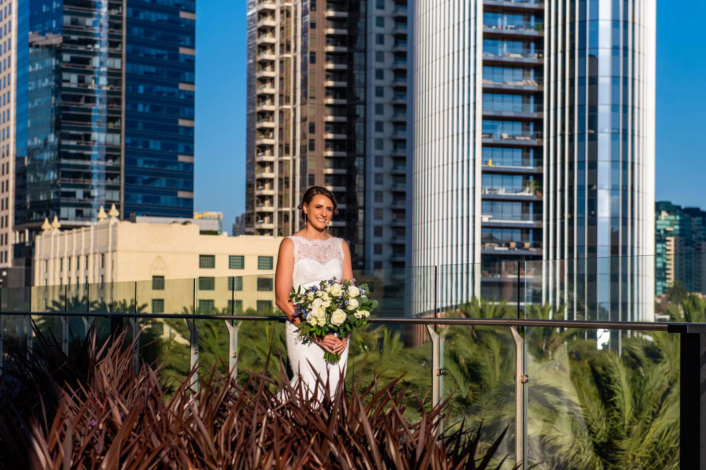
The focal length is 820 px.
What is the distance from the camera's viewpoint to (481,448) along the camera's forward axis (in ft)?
20.4

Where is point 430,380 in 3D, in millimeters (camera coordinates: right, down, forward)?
(647, 1219, 6910)

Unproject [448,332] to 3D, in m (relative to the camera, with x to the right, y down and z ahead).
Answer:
(0.79, 0.81, 6.85)

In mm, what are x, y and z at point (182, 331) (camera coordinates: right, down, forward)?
(-1928, 1095, 9344)

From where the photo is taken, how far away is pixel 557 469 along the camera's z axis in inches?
237

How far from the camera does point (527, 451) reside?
6.17 meters

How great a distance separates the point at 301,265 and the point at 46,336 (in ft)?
22.9

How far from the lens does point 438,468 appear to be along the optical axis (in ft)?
11.0

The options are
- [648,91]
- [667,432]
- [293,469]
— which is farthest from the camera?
[648,91]

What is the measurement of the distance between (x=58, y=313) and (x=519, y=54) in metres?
59.0

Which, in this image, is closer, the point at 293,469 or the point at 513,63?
the point at 293,469

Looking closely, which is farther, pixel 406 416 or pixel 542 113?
pixel 542 113

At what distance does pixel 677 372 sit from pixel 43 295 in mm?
10334

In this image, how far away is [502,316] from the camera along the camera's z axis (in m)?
6.67

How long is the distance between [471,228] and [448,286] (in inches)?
2296

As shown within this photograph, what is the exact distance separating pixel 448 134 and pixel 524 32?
996 centimetres

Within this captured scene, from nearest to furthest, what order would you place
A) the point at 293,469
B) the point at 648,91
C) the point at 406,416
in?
the point at 293,469
the point at 406,416
the point at 648,91

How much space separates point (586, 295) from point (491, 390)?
3.50 feet

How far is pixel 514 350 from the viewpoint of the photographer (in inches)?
249

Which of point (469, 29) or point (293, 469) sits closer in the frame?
point (293, 469)

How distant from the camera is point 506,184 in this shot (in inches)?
2608

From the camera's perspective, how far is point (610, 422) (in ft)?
19.3

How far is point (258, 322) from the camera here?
855cm
